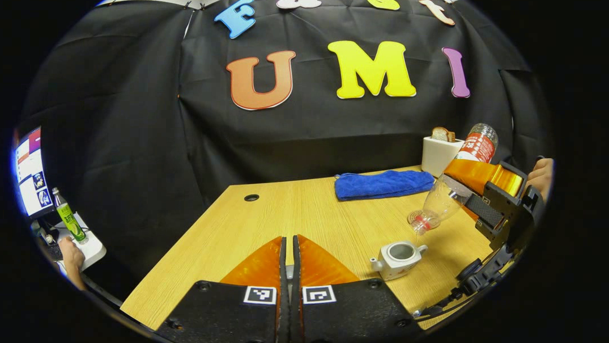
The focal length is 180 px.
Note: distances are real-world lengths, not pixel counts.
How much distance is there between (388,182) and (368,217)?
18.9 cm

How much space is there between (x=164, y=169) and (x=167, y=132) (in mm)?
173

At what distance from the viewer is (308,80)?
61.4 cm

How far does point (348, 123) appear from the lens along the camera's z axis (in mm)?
640

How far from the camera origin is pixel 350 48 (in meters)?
0.545

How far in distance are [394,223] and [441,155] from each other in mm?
359

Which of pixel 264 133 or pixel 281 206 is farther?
pixel 264 133

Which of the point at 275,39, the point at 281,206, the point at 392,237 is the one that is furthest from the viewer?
the point at 275,39

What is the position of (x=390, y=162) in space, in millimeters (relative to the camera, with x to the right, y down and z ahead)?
(352, -35, 685)

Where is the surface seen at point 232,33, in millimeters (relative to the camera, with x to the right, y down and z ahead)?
(-326, -744, 564)

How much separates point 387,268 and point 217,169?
0.744 metres

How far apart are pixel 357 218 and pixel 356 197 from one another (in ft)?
0.356

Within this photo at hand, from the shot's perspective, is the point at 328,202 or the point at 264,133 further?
the point at 264,133

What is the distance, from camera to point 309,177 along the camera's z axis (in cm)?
73.1

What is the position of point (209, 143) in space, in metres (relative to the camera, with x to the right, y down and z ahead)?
(-0.408, -0.136, 0.698)

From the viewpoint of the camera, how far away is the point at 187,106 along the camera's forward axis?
0.626 meters

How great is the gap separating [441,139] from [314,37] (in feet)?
2.205

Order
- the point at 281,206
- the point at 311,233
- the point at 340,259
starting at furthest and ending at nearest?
the point at 281,206, the point at 311,233, the point at 340,259

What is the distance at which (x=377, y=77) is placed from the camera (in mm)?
573

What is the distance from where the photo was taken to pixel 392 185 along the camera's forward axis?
518 millimetres

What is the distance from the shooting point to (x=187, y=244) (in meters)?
0.314

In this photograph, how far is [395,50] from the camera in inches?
20.30
